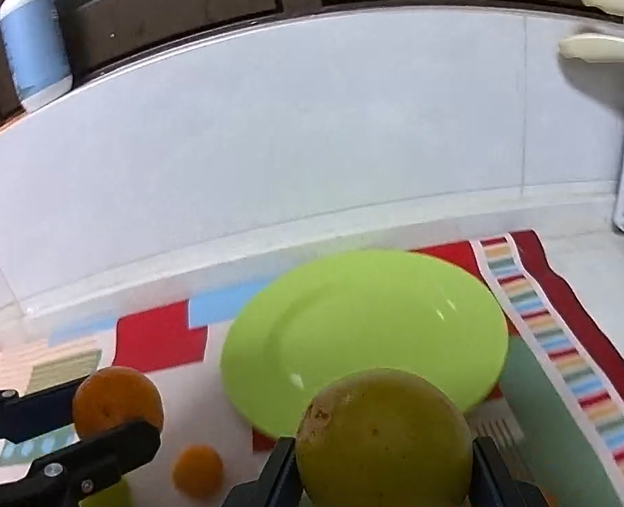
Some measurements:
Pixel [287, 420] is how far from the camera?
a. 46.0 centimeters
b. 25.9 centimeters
b.
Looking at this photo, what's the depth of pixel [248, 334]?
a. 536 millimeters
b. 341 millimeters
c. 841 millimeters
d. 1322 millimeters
b.
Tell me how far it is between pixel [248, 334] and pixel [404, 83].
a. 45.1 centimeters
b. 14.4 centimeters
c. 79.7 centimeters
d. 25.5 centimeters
d.
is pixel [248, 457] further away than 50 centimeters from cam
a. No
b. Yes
a.
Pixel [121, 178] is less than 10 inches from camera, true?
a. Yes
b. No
b.
